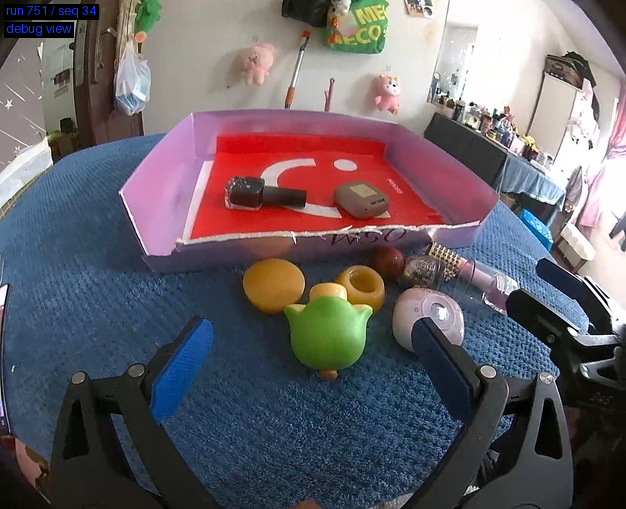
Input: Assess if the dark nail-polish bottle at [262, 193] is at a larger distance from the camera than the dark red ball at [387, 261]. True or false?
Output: true
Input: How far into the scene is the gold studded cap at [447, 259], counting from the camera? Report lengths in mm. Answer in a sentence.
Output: The estimated depth of the gold studded cap at [447, 259] from the camera is 176 millimetres.
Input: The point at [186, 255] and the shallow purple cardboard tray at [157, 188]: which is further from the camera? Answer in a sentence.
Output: Comparing the shallow purple cardboard tray at [157, 188] and the point at [186, 255], the more distant object is the shallow purple cardboard tray at [157, 188].
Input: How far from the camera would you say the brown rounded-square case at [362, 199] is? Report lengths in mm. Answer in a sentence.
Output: The brown rounded-square case at [362, 199] lies at roughly 227 millimetres from the camera.
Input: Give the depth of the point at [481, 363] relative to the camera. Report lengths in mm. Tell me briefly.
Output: The point at [481, 363] sits 129 millimetres from the camera.
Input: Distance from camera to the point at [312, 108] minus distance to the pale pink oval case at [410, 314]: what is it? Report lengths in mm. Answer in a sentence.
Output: Behind the pale pink oval case at [410, 314], at a greater camera distance, sits the point at [312, 108], by 1068 millimetres.
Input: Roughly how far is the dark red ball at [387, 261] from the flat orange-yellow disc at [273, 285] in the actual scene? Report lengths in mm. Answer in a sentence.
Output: The real-world distance between the dark red ball at [387, 261] and the flat orange-yellow disc at [273, 285] is approximately 83 millimetres.
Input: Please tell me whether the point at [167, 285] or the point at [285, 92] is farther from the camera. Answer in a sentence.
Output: Of the point at [167, 285] and the point at [285, 92], the more remote from the camera is the point at [285, 92].
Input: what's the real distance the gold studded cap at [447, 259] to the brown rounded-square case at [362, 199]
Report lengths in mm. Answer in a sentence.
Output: Between the gold studded cap at [447, 259] and the brown rounded-square case at [362, 199], the distance is 98 millimetres.
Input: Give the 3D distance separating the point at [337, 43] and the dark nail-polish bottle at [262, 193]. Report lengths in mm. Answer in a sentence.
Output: The straight-line distance between the point at [337, 43] and the dark nail-polish bottle at [262, 193] is 1175 millimetres.
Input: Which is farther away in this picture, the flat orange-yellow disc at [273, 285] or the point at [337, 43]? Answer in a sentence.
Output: Ranking the flat orange-yellow disc at [273, 285] and the point at [337, 43] by depth, the farther comes out as the point at [337, 43].
